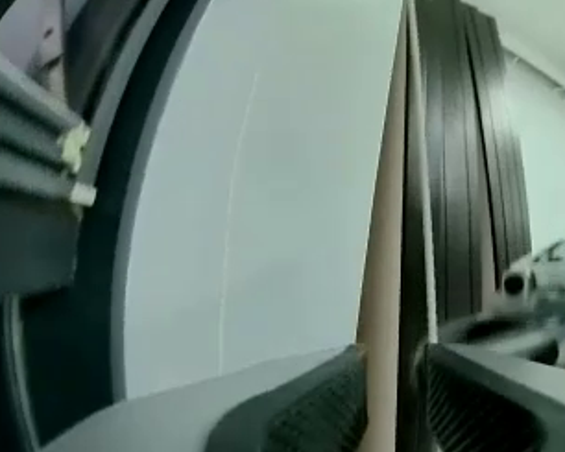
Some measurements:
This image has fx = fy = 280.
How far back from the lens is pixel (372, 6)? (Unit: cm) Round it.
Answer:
31 centimeters.
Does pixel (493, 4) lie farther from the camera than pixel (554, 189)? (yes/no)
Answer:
No.
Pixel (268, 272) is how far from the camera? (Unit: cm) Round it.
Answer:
30 centimeters.
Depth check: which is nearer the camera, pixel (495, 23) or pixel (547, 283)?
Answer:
Pixel (547, 283).
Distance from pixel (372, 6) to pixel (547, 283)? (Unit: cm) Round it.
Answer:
40 centimeters.
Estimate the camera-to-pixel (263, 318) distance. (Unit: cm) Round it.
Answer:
29 centimeters.
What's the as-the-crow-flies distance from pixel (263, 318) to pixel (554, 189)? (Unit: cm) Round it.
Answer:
234 centimeters.
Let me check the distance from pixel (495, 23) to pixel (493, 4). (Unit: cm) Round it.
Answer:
145 centimeters.
